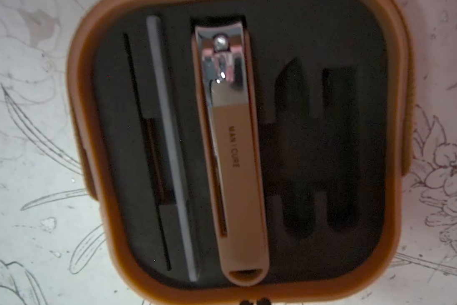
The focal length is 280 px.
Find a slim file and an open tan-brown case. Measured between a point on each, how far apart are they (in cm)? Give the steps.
Slim file: at (170, 155), depth: about 9.8 cm
Open tan-brown case: at (396, 130), depth: about 9.5 cm
Offset in the image plane: about 7.8 cm
Depth offset = 9.8 - 9.5 = 0.3 cm
Straight-line distance = sqrt(offset in the image plane^2 + depth offset^2) = sqrt(7.8^2 + 0.3^2) = 7.8 cm
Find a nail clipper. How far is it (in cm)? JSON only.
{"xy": [232, 155], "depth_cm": 9.5}
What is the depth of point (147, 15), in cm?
8.9
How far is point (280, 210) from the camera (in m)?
0.10
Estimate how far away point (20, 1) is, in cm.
10.2
